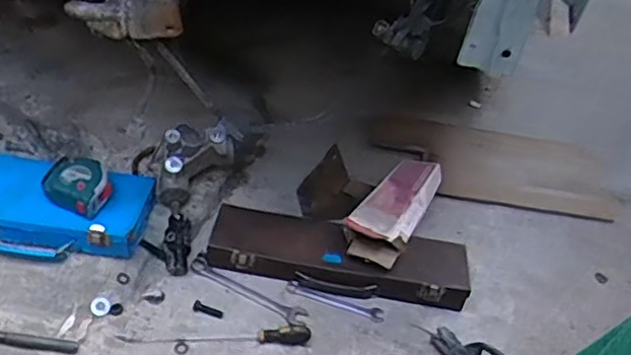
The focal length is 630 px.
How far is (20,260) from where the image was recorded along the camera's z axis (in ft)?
3.124

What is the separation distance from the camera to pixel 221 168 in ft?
3.897

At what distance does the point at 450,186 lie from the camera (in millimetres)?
1308

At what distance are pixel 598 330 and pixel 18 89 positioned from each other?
123.4 centimetres

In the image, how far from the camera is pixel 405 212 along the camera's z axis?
3.610 ft

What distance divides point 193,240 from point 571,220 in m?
0.784

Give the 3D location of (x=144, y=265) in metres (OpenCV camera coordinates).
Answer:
(-0.270, 0.139, 0.993)

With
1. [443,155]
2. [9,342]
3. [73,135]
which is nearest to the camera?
[9,342]

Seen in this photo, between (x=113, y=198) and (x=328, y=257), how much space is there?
1.159 ft

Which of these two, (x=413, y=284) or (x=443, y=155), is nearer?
(x=413, y=284)

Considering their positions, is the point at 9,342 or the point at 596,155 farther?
the point at 596,155

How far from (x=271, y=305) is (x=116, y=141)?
19.67 inches

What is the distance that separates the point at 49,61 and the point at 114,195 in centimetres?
68.0

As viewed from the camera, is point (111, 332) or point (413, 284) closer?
point (111, 332)

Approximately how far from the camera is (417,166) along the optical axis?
1.278 metres

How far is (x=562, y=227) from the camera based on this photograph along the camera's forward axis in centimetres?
128.3

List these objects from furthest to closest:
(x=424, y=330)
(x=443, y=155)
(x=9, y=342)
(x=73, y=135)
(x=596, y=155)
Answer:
(x=596, y=155) > (x=443, y=155) > (x=73, y=135) > (x=424, y=330) > (x=9, y=342)

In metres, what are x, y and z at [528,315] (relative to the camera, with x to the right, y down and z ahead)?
(0.358, 0.233, 1.058)

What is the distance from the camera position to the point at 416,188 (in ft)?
3.867

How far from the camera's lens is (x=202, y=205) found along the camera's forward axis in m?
1.116

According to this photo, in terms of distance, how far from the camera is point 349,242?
1.004 meters

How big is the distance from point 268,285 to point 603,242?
2.310 feet

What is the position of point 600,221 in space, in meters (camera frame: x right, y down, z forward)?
(0.602, 0.093, 1.329)
